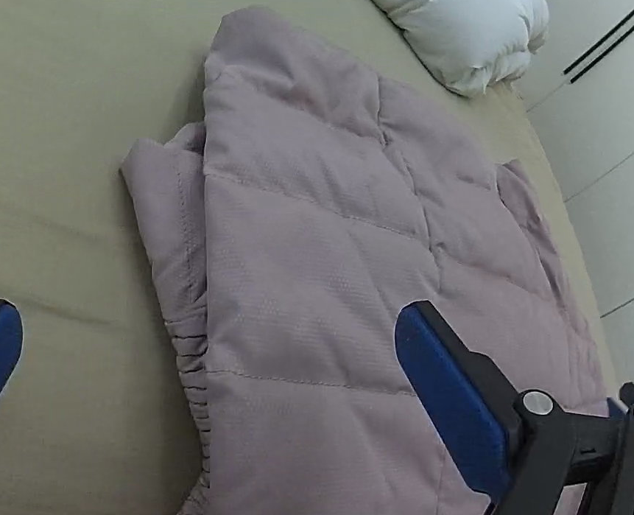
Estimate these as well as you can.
The distance from the camera to the surface at [537, 103] is 190.8 centimetres.
The distance from the camera to the surface at [535, 155] is 80.2 centimetres.
The distance from the camera to the surface at [534, 101] is 192.5 centimetres.
The distance from the camera to the surface at [520, 18] is 54.5 centimetres.
